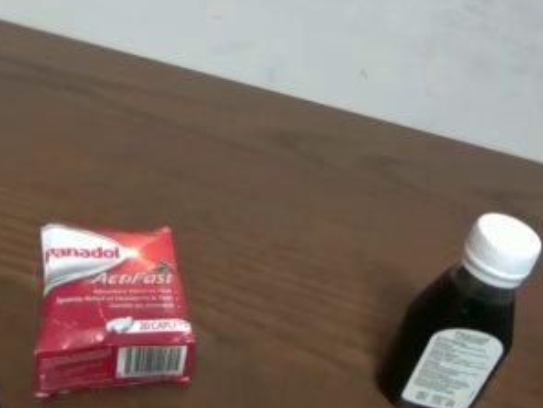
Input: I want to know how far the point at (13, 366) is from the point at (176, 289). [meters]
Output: About 0.084m.
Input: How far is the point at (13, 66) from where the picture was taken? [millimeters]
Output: Close to 538mm.
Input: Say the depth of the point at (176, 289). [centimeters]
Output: 29.5cm from the camera.
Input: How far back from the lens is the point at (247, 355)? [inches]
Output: The camera is 12.6in from the point at (247, 355).
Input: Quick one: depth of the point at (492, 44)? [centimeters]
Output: The camera is 55.6cm from the point at (492, 44).
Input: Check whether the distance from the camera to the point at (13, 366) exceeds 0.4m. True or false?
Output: false
